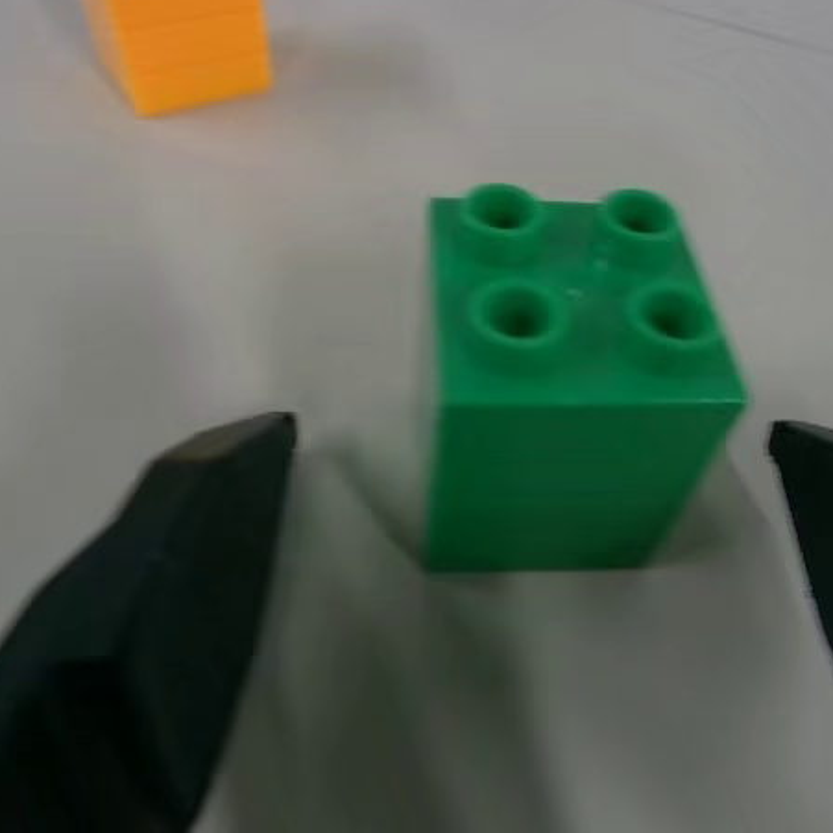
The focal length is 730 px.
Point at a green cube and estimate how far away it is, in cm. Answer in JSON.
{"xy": [575, 362], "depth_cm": 7.9}
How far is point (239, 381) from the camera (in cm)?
11.1
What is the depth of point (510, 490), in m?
0.084
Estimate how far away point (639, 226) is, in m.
0.094
